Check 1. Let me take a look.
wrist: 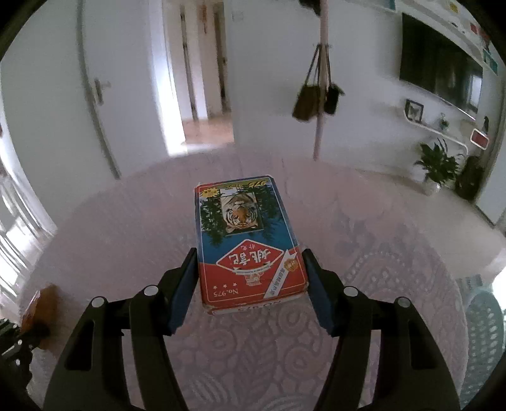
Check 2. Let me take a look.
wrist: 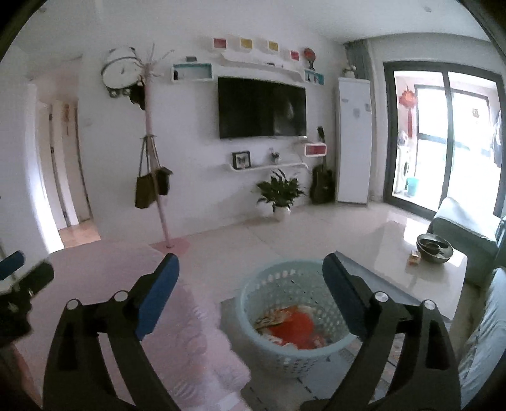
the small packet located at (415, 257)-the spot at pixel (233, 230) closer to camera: The small packet located at (415, 257).
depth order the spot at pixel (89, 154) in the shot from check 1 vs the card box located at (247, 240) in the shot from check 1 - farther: The spot at pixel (89, 154) in the shot from check 1.
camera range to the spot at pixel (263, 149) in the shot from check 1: 168.3 cm.
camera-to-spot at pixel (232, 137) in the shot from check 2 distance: 176.8 cm.
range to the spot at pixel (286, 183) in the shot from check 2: 200.9 cm.
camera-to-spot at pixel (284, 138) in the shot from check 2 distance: 208.3 cm.
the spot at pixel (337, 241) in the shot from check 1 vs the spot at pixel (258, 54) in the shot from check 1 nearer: The spot at pixel (337, 241) in the shot from check 1.
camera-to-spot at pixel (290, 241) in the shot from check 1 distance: 10.7 cm.
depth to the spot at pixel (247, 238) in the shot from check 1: 10.9 cm.
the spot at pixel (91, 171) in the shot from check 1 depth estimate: 105.5 cm.
